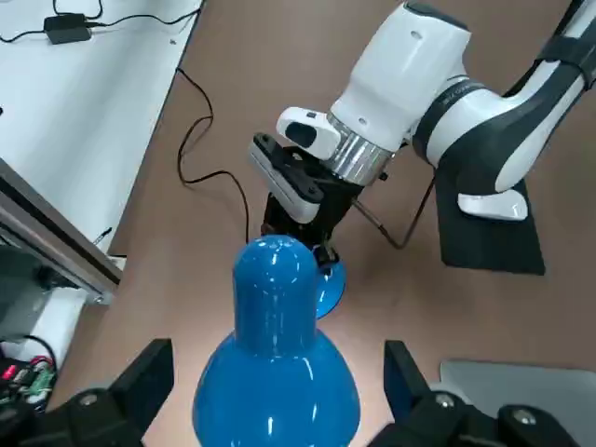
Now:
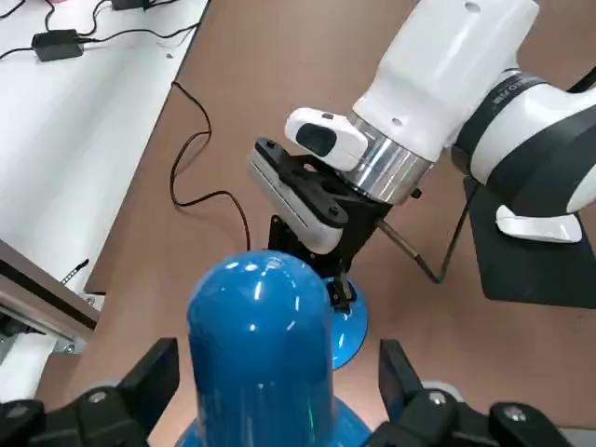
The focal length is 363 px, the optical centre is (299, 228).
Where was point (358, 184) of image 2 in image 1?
[336, 170]
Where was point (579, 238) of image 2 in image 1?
[525, 217]
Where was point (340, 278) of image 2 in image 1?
[324, 245]
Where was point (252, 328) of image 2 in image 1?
[255, 260]
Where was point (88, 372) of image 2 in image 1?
[114, 319]
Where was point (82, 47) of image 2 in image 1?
[90, 30]
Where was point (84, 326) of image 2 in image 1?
[110, 281]
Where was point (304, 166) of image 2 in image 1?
[293, 155]
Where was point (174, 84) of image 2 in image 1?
[178, 70]
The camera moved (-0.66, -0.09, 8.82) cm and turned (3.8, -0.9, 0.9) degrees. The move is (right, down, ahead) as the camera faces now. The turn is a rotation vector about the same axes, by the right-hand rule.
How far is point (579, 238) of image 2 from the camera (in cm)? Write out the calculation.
Match in image 1: (525, 217)
Lens distortion: small
With the camera's turn undone = (525, 217) rotated by (-3.8, 0.9, -0.9) degrees = (533, 237)
Shift in x = 533 - 579 = -46 px
Pixels from centre = 533 - 299 = 234 px
Depth = (focal length · move right - pixels from centre · move ahead) / shift = (363 · (-0.66) - 234 · 8.82) / (-46) = (-239.58 - 2063.88) / (-46) = -2303.46 / (-46) = 50.1 cm
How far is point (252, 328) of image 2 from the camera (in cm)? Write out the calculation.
Match in image 1: (255, 260)
Lens distortion: small
With the camera's turn undone = (255, 260) rotated by (-3.8, 0.9, -0.9) degrees = (261, 285)
Shift in y = 285 - 328 = -43 px
Pixels from centre = 285 - 228 = 57 px
Depth = (focal length · move down - pixels from centre · move ahead) / shift = (363 · (-0.09) - 57 · 8.82) / (-43) = (-32.67 - 502.74) / (-43) = -535.41 / (-43) = 12.5 cm
